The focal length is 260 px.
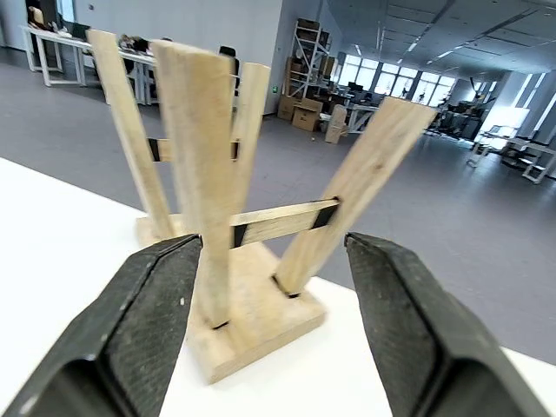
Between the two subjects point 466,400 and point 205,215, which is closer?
point 466,400

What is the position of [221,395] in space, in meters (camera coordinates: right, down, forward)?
(-0.043, 0.139, 0.216)

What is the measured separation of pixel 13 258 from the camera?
0.955 ft

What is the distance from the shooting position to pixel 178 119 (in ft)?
0.36

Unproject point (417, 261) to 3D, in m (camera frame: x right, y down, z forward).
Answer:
(0.038, 0.009, 0.070)

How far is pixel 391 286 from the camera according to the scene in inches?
2.66

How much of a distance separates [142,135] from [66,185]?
0.877 ft

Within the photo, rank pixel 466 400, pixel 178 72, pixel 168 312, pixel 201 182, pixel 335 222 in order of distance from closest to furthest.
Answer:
1. pixel 466 400
2. pixel 168 312
3. pixel 178 72
4. pixel 201 182
5. pixel 335 222

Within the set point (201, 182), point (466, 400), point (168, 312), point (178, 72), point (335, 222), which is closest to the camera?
point (466, 400)

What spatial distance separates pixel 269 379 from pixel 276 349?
28mm

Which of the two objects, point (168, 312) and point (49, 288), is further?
point (49, 288)

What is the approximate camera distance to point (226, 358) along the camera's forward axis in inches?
8.58

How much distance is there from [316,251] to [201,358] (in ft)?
0.46

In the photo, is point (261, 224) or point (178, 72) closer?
point (178, 72)

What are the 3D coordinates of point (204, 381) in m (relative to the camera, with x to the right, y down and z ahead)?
(-0.059, 0.131, 0.222)

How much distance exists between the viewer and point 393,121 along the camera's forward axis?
0.20 metres

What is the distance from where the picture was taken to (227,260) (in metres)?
0.18

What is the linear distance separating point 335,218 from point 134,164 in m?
0.21

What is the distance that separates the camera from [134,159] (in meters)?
0.27

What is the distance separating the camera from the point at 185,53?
0.09 m

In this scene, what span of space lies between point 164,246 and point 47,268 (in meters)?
0.30

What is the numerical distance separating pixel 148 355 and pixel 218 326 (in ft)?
0.61

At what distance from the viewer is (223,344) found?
0.23 m
